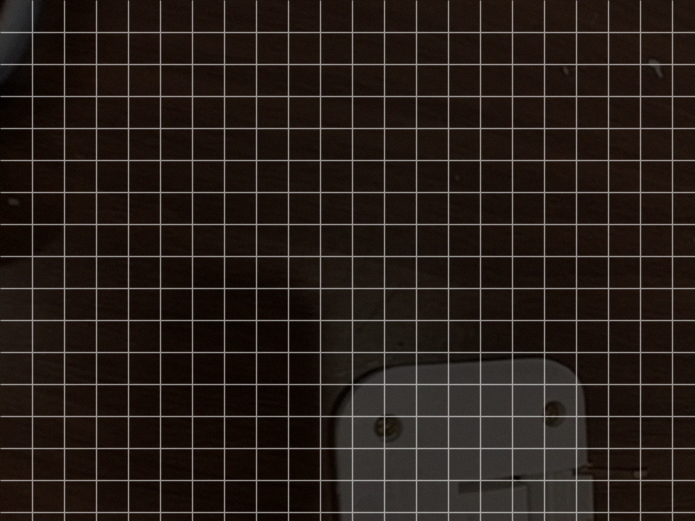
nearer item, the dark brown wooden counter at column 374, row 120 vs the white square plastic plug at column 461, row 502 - the white square plastic plug
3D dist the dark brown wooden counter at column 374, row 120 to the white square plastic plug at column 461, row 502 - 0.092 m
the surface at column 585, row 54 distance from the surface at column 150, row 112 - 0.120 m
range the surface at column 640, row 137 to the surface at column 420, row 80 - 0.065 m
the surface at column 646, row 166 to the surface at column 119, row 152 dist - 0.140 m
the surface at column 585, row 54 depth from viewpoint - 0.158 m
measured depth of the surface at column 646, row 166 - 0.153 m
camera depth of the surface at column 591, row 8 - 0.161 m
